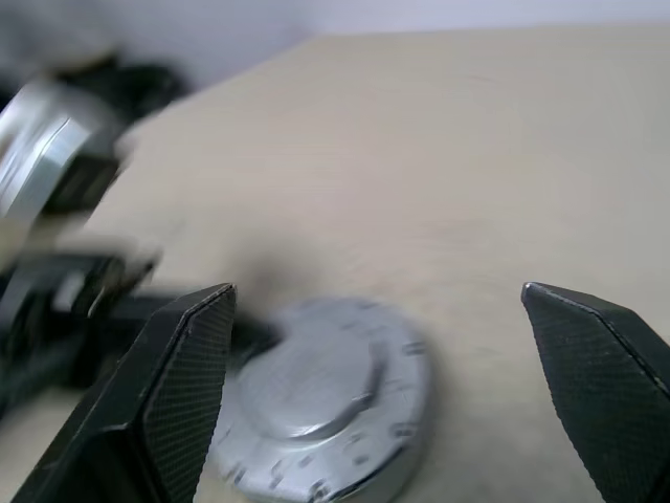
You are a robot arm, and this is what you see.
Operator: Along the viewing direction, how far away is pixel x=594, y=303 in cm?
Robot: 8.1 cm
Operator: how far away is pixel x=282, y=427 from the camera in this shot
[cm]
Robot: 13.6 cm
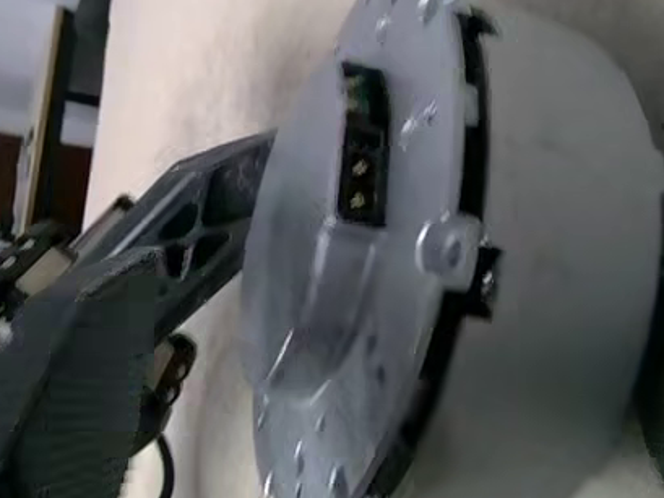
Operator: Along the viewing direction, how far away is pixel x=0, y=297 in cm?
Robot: 14.7 cm
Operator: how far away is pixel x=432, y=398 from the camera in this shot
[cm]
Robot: 7.5 cm
